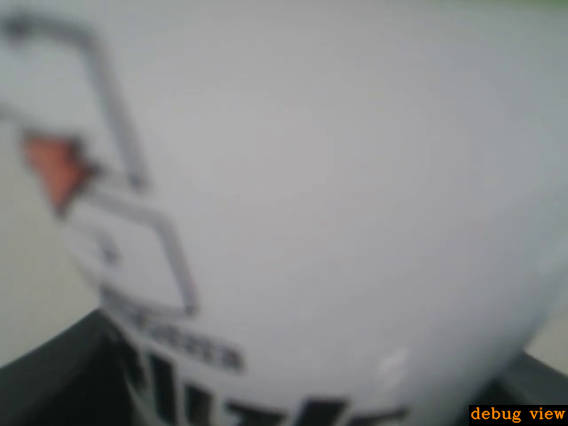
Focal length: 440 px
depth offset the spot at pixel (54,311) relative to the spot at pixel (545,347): 3 centimeters
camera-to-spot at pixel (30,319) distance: 18 centimeters
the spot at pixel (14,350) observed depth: 17 centimeters
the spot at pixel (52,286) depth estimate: 19 centimeters
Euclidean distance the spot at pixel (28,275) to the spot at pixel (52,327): 4 centimeters
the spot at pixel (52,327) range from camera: 18 centimeters
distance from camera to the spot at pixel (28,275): 20 centimeters
